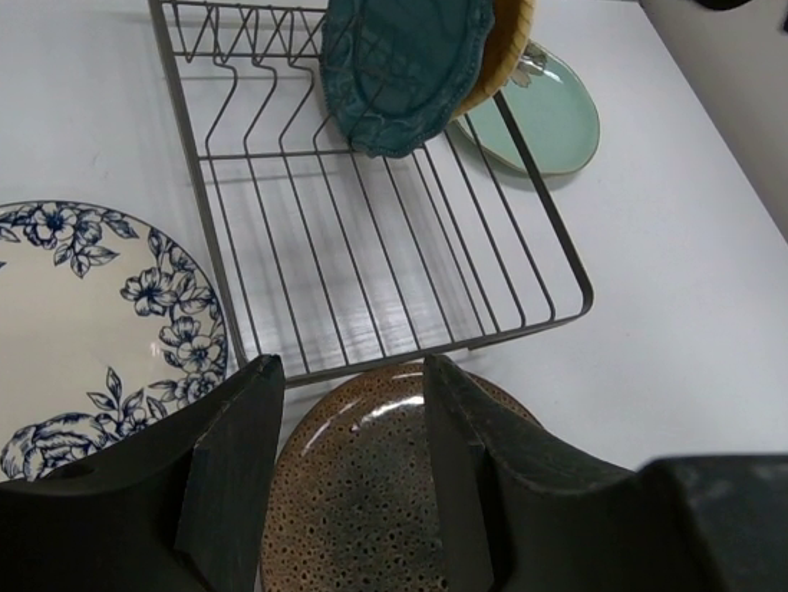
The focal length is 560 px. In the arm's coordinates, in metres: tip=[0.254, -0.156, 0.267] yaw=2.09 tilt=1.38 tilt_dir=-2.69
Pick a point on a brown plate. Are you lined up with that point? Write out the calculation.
Brown plate: pixel (350, 561)
Spot straight below the gripper: (242, 500)
Gap right in the image ~ 0.073 m
Gap up in the image ~ -0.035 m
Image right, in the arm's axes = (cos(yaw), sin(yaw)) = (cos(2.09), sin(2.09)) = (-0.496, 0.868)
Image up, in the arm's axes = (-sin(yaw), cos(yaw)) = (-0.868, -0.496)
Move = gap right * image right + gap up * image up = 0.073 * (-0.496, 0.868) + (-0.035) * (-0.868, -0.496) = (-0.006, 0.081) m
New position = tip + move = (0.254, -0.156) + (-0.006, 0.081) = (0.248, -0.075) m
Distance to move = sqrt((-0.006)**2 + 0.081**2) = 0.081 m
Lined up (within 0.02 m)? 0.081 >= 0.02, so no
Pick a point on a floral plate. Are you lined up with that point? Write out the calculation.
Floral plate: pixel (68, 326)
Spot straight below the gripper: (242, 500)
Gap right in the image ~ -0.125 m
Gap up in the image ~ 0.102 m
Image right, in the arm's axes = (cos(yaw), sin(yaw)) = (cos(2.09), sin(2.09)) = (-0.496, 0.868)
Image up, in the arm's axes = (-sin(yaw), cos(yaw)) = (-0.868, -0.496)
Move = gap right * image right + gap up * image up = -0.125 * (-0.496, 0.868) + 0.102 * (-0.868, -0.496) = (-0.027, -0.159) m
New position = tip + move = (0.254, -0.156) + (-0.027, -0.159) = (0.227, -0.315) m
Distance to move = sqrt((-0.027)**2 + (-0.159)**2) = 0.161 m
Lined up (within 0.02 m)? 0.161 >= 0.02, so no
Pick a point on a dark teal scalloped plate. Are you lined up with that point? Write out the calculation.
Dark teal scalloped plate: pixel (405, 32)
Spot straight below the gripper: (242, 500)
Gap right in the image ~ 0.076 m
Gap up in the image ~ 0.331 m
Image right, in the arm's axes = (cos(yaw), sin(yaw)) = (cos(2.09), sin(2.09)) = (-0.496, 0.868)
Image up, in the arm's axes = (-sin(yaw), cos(yaw)) = (-0.868, -0.496)
Move = gap right * image right + gap up * image up = 0.076 * (-0.496, 0.868) + 0.331 * (-0.868, -0.496) = (-0.325, -0.098) m
New position = tip + move = (0.254, -0.156) + (-0.325, -0.098) = (-0.071, -0.254) m
Distance to move = sqrt((-0.325)**2 + (-0.098)**2) = 0.339 m
Lined up (within 0.02 m)? 0.339 >= 0.02, so no
